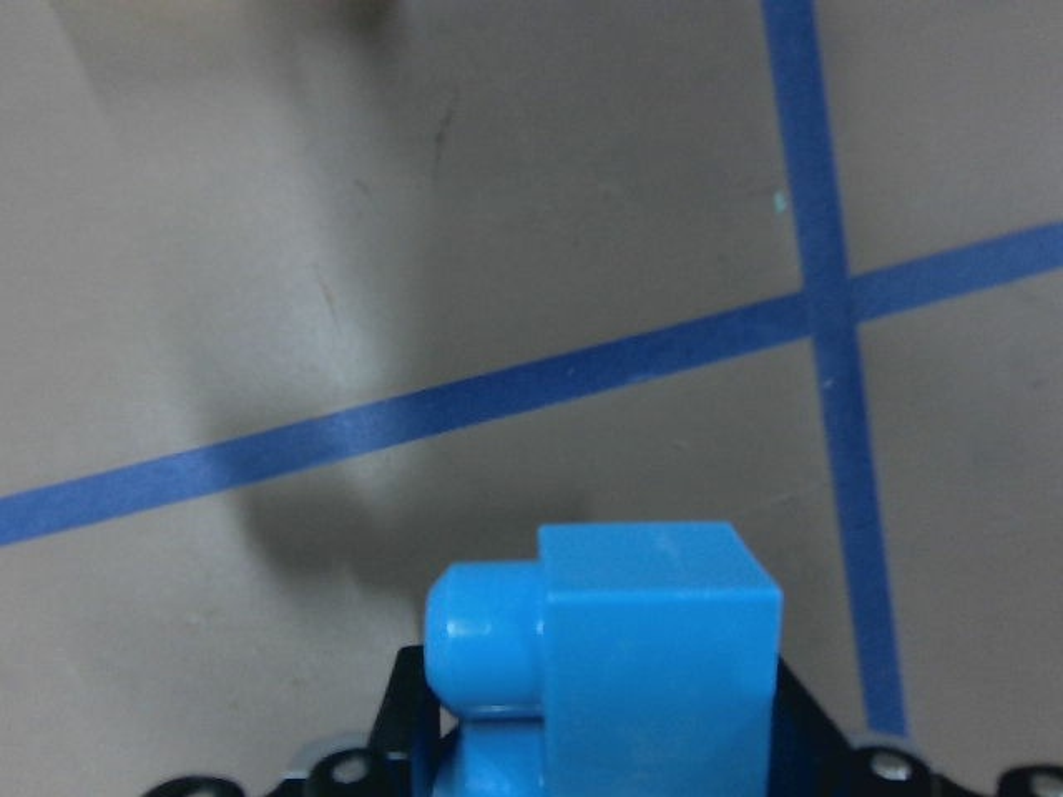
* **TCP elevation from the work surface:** 0.6 inches
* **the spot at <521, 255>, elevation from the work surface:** 0.0 inches
